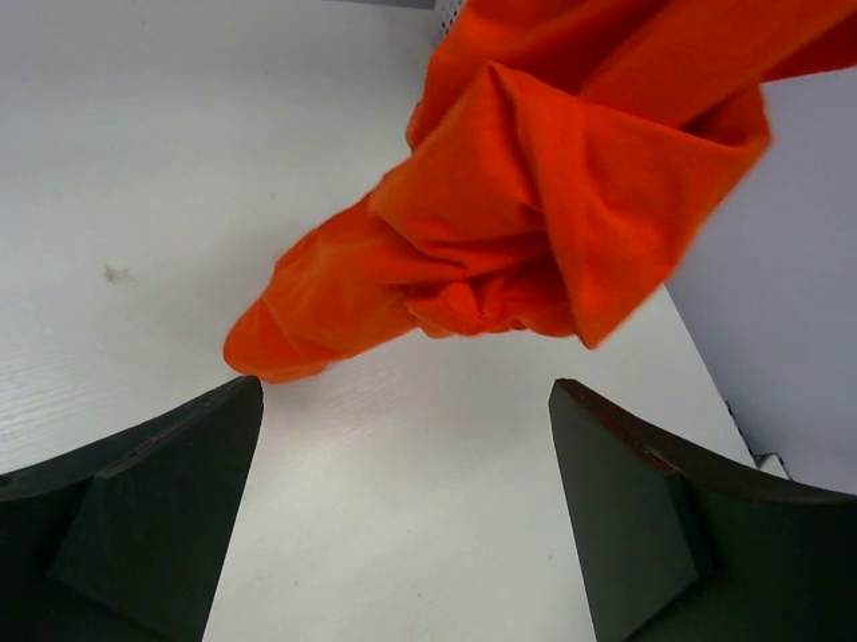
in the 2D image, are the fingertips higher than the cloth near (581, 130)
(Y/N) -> N
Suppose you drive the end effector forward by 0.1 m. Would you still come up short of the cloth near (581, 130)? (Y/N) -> N
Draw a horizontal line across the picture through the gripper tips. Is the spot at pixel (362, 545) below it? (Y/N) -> Y
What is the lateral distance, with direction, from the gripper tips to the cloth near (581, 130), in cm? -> 5 cm right
